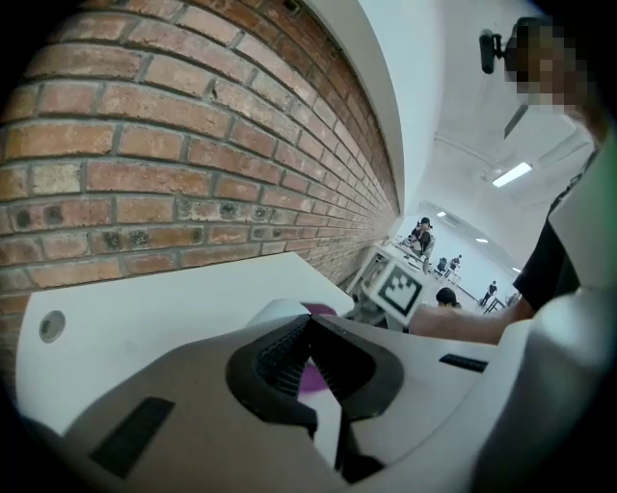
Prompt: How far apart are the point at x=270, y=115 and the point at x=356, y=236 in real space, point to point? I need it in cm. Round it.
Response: about 116cm

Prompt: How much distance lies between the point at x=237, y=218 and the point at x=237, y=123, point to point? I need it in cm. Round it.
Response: about 22cm

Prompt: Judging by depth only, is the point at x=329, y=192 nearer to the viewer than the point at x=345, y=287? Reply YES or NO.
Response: YES

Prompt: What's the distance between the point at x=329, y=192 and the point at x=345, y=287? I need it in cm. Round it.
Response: about 178cm

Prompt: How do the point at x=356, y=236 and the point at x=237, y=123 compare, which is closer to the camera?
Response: the point at x=237, y=123

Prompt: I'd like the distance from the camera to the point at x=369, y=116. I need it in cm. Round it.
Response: about 49cm

